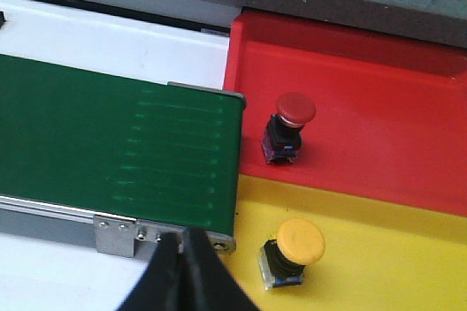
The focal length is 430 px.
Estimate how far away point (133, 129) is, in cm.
38.9
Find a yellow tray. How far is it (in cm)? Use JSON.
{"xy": [381, 302], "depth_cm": 38.8}
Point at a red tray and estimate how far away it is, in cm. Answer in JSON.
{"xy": [385, 138], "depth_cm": 50.2}
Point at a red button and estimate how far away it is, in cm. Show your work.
Location: (296, 108)
Opposite edges: (277, 108), (315, 108)
Span in pixels = 315 - 277 = 38 px
Actual span: about 3.6 cm
Distance = focal length * actual span / span in pixels = 430 * 3.6 / 38 = 40.7 cm
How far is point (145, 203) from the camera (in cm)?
34.7
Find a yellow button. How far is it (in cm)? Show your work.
Location: (301, 240)
Opposite edges: (277, 241), (324, 241)
Span in pixels = 324 - 277 = 47 px
Actual span: about 3.7 cm
Distance = focal length * actual span / span in pixels = 430 * 3.7 / 47 = 33.9 cm
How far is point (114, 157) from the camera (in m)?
0.369
